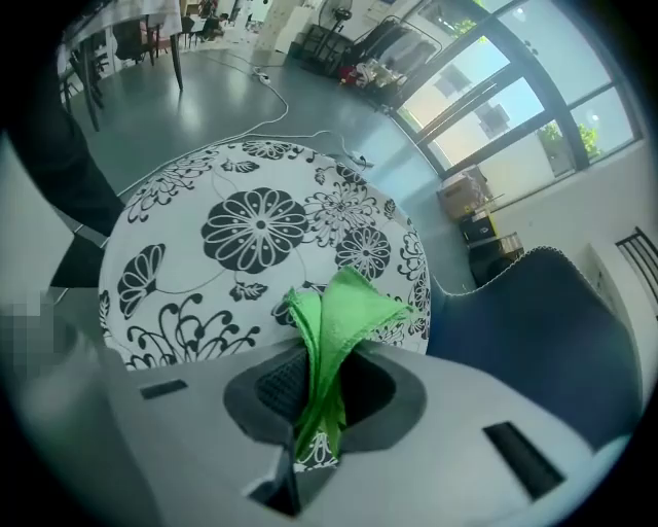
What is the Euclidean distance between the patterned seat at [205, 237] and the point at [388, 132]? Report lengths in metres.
2.409 m

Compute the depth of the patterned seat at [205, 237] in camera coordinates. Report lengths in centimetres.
11.4 cm

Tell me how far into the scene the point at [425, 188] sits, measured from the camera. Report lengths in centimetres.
159.0 cm

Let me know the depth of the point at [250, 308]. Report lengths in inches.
4.7 in

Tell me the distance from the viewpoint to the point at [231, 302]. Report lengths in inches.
4.5 in

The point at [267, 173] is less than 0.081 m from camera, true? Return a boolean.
false

